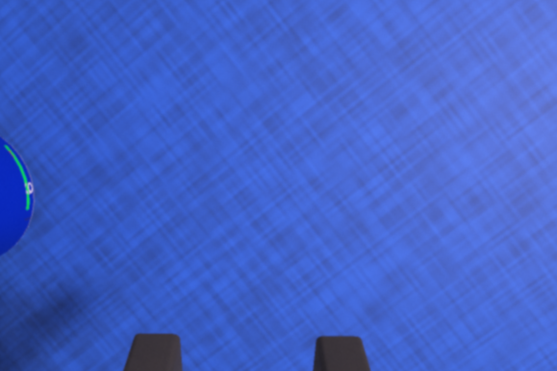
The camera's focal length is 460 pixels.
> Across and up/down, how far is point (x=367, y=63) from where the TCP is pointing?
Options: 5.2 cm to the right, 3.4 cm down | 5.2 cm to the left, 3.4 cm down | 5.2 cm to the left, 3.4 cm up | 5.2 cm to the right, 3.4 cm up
5.2 cm to the right, 3.4 cm up
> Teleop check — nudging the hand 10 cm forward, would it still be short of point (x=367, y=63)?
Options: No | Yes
Yes
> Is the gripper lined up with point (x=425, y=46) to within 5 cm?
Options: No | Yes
No
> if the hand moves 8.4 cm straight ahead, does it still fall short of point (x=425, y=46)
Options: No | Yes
Yes
